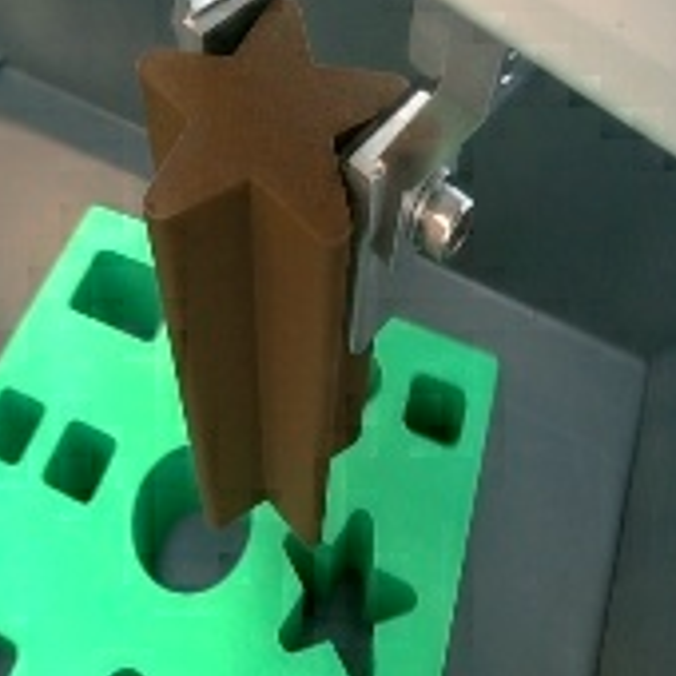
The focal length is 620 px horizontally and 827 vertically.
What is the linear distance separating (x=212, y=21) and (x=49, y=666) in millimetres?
194

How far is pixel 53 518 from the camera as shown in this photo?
256 millimetres

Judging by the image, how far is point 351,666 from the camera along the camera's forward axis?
11.15 inches

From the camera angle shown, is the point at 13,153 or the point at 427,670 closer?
the point at 427,670

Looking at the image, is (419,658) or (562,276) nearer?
(419,658)

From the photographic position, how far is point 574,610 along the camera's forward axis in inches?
12.06

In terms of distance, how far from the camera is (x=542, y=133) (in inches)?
13.47

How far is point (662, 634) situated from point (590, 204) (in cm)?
16.4

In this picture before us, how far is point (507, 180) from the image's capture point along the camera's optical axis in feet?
1.187

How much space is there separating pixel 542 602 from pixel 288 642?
0.423 feet

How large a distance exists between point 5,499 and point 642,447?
0.317m

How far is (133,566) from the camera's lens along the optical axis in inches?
9.82

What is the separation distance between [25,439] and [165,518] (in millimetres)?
81

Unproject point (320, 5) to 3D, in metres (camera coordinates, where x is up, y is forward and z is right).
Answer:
(0.145, 0.365, -0.011)

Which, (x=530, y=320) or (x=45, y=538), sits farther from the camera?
(x=530, y=320)

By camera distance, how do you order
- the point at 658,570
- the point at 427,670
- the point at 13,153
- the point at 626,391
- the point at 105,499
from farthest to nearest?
the point at 13,153
the point at 626,391
the point at 658,570
the point at 105,499
the point at 427,670

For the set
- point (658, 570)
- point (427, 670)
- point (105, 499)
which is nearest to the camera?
point (427, 670)

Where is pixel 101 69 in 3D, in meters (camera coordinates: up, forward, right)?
(0.148, 0.441, -0.173)

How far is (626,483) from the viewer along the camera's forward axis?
0.340 meters

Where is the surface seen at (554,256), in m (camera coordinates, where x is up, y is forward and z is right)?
(0.035, 0.369, 0.122)

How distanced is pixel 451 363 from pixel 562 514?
0.087 metres

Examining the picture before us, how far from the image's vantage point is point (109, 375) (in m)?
0.292

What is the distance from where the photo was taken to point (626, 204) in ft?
1.114
